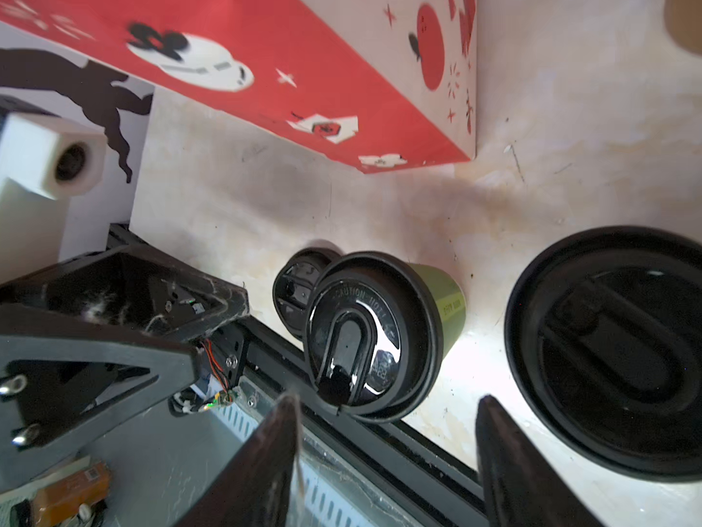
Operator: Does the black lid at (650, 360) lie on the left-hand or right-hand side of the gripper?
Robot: Right.
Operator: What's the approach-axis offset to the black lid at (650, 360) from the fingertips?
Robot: Around 1.8cm forward.
